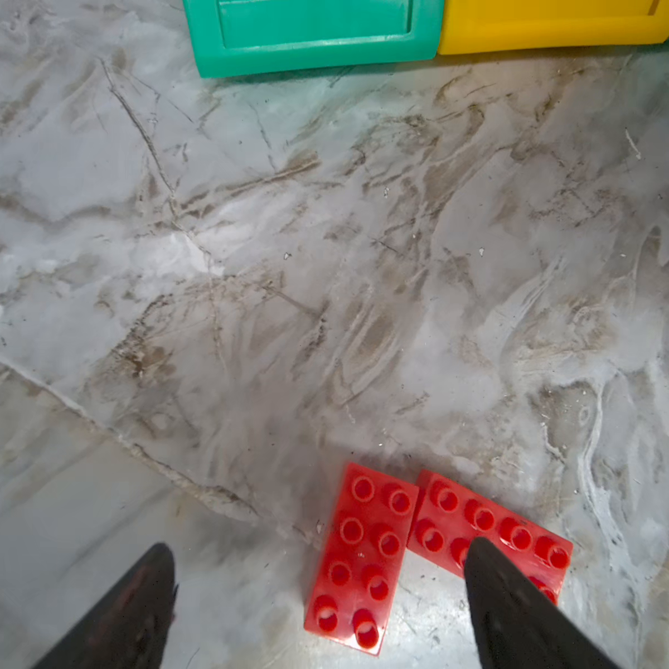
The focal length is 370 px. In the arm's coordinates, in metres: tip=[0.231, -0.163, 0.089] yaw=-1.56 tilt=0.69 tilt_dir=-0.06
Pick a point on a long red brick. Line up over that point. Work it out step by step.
Long red brick: at (360, 558)
Spot straight below the gripper: (309, 504)
Error right in the image ≈ 0.021 m
Error up in the image ≈ -0.017 m
Image right, in the arm's axes = (cos(yaw), sin(yaw)) = (cos(-1.56), sin(-1.56)) = (0.011, -1.000)
Image up, in the arm's axes = (-sin(yaw), cos(yaw)) = (1.000, 0.011)
Move = error right × image right + error up × image up = 0.021 × (0.011, -1.000) + (-0.017) × (1.000, 0.011) = (-0.017, -0.021) m
New position = tip + move = (0.231, -0.163) + (-0.017, -0.021) = (0.214, -0.184) m
Length of the move = √((-0.017)² + (-0.021)²) = 0.027 m
Already lined up (within 0.02 m)? 0.027 ≥ 0.02, so no
